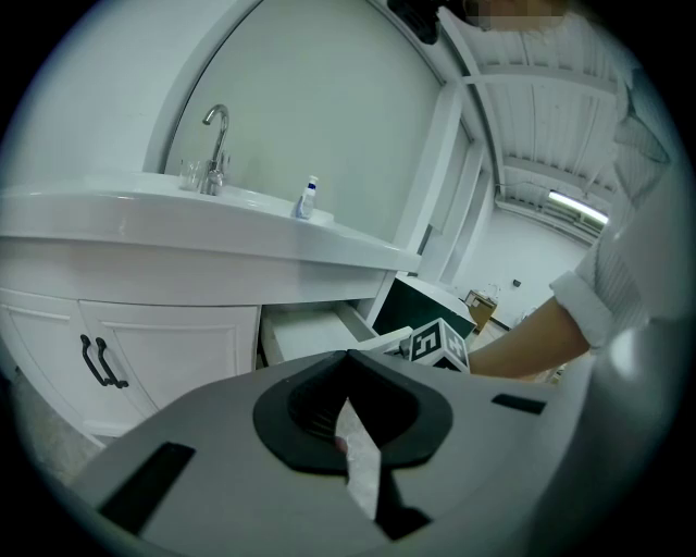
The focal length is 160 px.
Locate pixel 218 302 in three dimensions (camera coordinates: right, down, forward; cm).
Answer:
(-17.5, 3.8, 19.1)

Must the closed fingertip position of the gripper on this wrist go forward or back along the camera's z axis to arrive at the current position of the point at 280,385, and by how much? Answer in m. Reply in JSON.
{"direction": "back", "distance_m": 0.043}

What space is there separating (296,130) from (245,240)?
769 millimetres

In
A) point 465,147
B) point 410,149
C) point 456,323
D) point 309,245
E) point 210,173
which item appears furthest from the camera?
point 465,147

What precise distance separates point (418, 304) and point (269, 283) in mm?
491

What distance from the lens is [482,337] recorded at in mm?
1886

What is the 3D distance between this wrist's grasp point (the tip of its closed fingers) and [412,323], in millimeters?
545

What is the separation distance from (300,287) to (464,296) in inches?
147.41

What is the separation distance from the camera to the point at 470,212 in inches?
83.35

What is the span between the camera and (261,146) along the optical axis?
545 millimetres

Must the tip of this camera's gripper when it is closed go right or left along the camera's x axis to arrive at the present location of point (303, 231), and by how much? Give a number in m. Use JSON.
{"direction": "left", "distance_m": 0.058}

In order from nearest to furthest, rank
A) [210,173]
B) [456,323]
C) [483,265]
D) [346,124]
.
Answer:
[210,173]
[456,323]
[346,124]
[483,265]

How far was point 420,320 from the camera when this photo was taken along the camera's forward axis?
0.553m

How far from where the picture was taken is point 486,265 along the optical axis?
2.681 meters

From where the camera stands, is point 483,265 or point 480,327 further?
point 483,265

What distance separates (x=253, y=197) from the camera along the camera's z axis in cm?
50.9

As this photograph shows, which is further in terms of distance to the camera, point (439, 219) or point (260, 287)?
point (439, 219)

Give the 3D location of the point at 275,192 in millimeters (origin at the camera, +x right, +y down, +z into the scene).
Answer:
(-317, -382, 672)

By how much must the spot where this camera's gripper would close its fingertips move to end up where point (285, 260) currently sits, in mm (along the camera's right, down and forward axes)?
(-93, -74, 116)

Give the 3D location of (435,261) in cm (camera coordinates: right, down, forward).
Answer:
(112.4, -16.9, 188.1)

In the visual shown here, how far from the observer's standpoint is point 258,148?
0.542m

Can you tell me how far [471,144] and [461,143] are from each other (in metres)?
0.295

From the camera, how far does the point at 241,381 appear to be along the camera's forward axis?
6.8 centimetres

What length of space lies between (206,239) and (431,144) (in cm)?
161.2

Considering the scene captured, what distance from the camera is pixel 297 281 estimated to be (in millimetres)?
254

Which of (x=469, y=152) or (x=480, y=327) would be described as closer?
(x=469, y=152)

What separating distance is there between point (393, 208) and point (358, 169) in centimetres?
42.6
